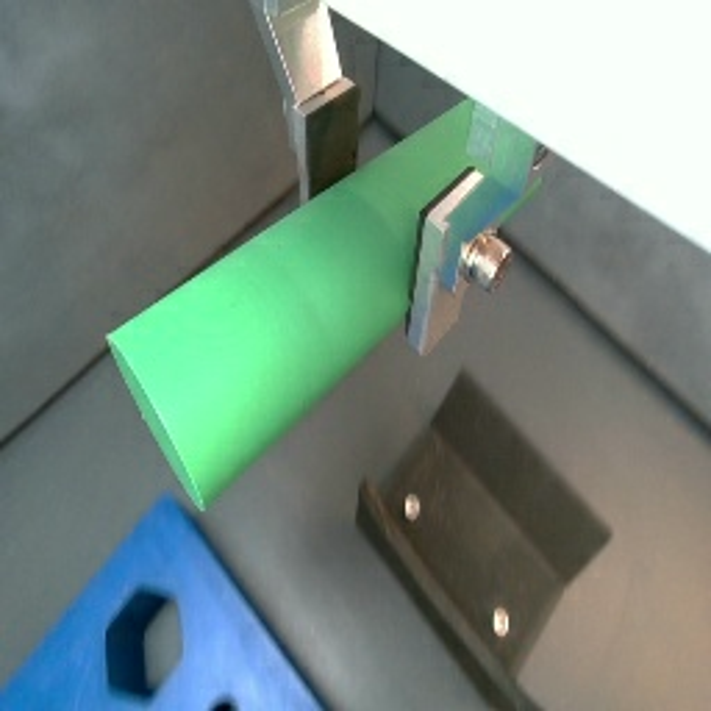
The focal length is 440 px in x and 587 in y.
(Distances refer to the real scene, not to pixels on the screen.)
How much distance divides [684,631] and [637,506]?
6.1 centimetres

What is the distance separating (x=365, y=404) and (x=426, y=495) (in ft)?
0.23

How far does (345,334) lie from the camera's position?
0.406 ft

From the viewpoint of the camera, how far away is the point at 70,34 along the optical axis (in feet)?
0.99

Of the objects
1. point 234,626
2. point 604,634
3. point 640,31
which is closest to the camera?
point 640,31

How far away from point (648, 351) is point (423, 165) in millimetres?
281

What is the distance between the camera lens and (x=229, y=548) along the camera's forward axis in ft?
0.97

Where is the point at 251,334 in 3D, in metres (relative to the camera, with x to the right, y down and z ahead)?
(-0.024, -0.005, 0.109)

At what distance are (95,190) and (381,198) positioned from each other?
0.909ft

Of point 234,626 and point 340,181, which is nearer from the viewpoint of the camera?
point 340,181

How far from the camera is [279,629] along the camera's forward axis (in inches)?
11.01

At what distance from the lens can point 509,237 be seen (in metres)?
0.38

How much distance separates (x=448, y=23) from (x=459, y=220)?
0.04 m

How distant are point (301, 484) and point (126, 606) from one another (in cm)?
12.1

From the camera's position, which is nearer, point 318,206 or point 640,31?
point 640,31

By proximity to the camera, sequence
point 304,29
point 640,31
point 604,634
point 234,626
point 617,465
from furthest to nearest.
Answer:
1. point 617,465
2. point 604,634
3. point 234,626
4. point 304,29
5. point 640,31

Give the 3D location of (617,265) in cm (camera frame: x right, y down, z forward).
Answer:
(21.4, -5.5, 34.1)

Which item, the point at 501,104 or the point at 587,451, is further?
the point at 587,451

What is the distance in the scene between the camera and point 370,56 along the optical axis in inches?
16.72

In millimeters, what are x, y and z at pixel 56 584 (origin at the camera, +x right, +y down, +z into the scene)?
(-194, 114, 288)

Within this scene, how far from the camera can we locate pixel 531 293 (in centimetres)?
37.0

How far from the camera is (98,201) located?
1.067ft

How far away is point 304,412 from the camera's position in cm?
12.4
